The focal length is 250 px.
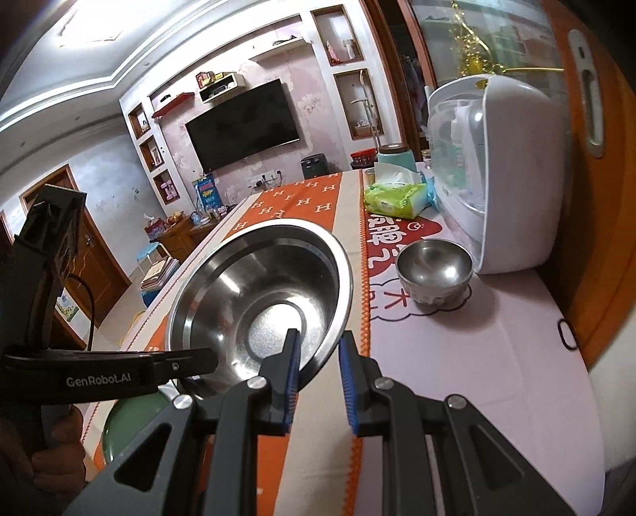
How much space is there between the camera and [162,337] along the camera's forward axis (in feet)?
1.359

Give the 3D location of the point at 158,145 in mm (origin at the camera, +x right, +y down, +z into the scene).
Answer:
(-1766, -1411, 1962)

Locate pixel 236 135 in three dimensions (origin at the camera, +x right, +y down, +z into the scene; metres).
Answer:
(-0.782, -1.292, 1.928)

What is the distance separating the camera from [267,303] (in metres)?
0.201

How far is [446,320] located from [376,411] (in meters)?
0.259

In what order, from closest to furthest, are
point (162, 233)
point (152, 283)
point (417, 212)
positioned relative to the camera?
point (417, 212) → point (152, 283) → point (162, 233)

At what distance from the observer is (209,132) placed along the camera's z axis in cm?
191.0

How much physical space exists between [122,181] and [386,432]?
13.921 ft

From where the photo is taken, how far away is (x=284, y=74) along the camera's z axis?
1565 mm

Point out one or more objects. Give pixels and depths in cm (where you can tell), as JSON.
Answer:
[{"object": "orange cabinet door", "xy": [588, 158]}, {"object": "small steel bowl", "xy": [435, 274], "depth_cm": 31.8}]

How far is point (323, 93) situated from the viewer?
1.650 meters

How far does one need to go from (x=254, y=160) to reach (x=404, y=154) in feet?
6.457

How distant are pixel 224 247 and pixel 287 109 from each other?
2.088 meters

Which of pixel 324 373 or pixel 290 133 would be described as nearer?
pixel 324 373

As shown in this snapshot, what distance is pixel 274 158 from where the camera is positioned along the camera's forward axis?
2.092 metres

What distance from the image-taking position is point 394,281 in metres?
0.371

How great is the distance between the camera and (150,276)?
1193 millimetres

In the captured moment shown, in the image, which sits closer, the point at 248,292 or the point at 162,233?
the point at 248,292
